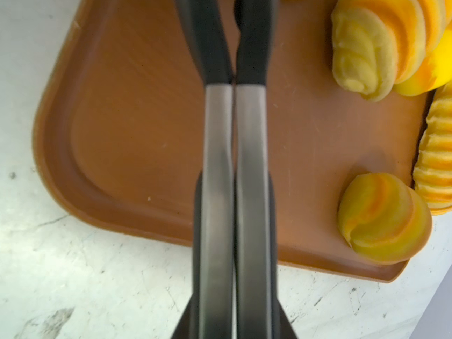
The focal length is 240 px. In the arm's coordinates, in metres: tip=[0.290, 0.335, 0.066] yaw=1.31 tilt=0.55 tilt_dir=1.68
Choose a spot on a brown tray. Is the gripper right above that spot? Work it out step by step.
Brown tray: pixel (124, 115)
Going straight down, the gripper lands at: (186, 240)
Error right in the image ≈ -0.026 m
Error up in the image ≈ 0.067 m
Image right, in the arm's axes = (cos(yaw), sin(yaw)) = (cos(1.31), sin(1.31)) = (0.258, 0.966)
Image up, in the arm's axes = (-sin(yaw), cos(yaw)) = (-0.966, 0.258)
Move = error right * image right + error up * image up = -0.026 * (0.258, 0.966) + 0.067 * (-0.966, 0.258) = (-0.071, -0.008) m
Goal = tip + move = (0.290, 0.335) + (-0.071, -0.008) = (0.219, 0.327) m
Distance to move = sqrt((-0.071)^2 + (-0.008)^2) = 0.071 m
Lined up (within 0.02 m)? 0.071 >= 0.02, so no
